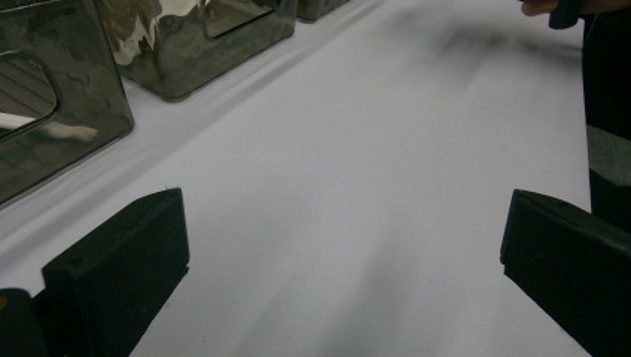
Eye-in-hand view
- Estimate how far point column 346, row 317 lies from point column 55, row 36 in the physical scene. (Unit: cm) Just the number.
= 17.3
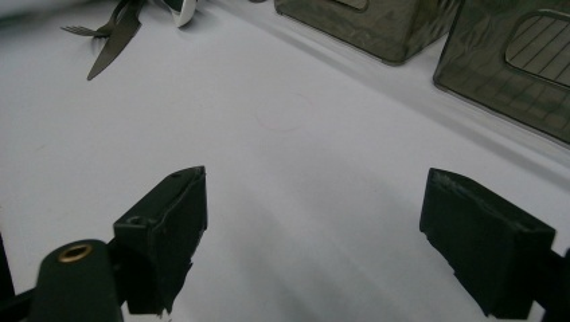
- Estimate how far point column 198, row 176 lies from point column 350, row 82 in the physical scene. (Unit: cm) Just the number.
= 15.7
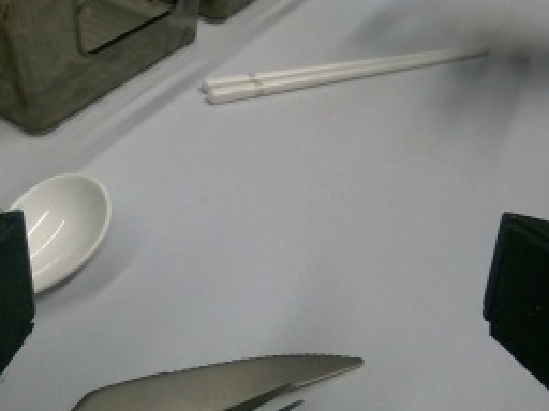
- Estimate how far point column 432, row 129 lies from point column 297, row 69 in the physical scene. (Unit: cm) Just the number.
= 9.3
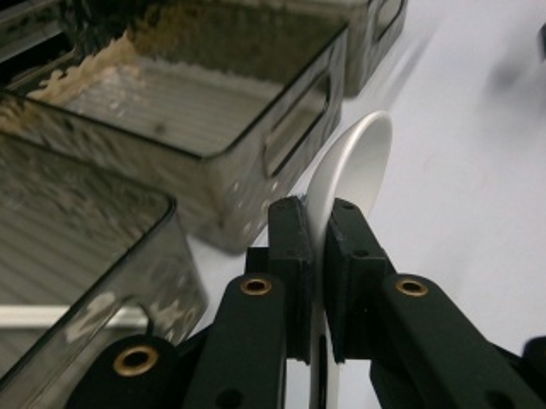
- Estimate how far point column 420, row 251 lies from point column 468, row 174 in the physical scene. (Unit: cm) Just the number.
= 7.5
